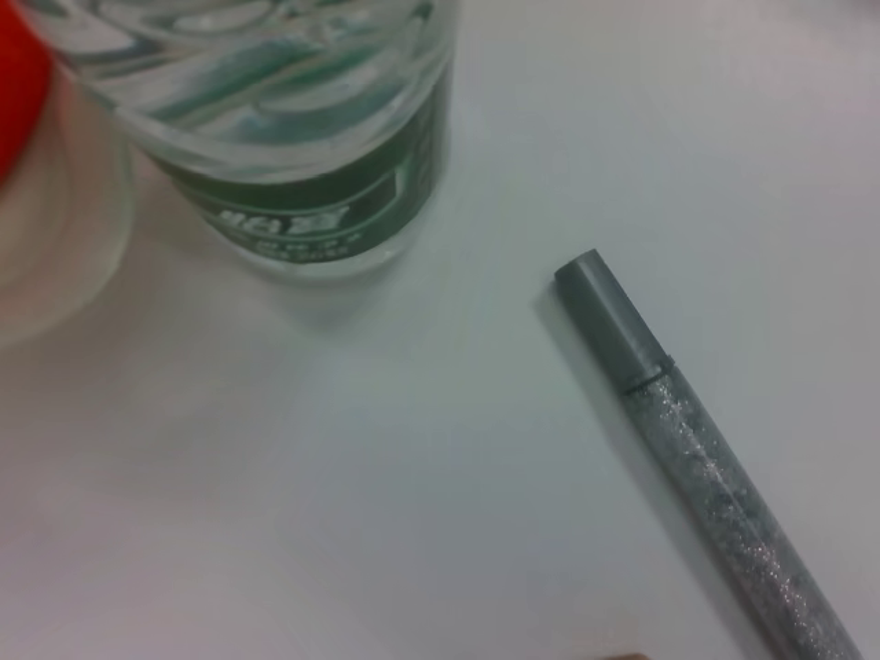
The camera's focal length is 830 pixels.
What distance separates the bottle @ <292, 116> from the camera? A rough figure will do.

~11 centimeters

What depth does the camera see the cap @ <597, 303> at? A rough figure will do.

~19 centimeters

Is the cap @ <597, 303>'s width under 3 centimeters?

Yes

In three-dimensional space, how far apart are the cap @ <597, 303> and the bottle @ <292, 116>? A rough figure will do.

~10 centimeters

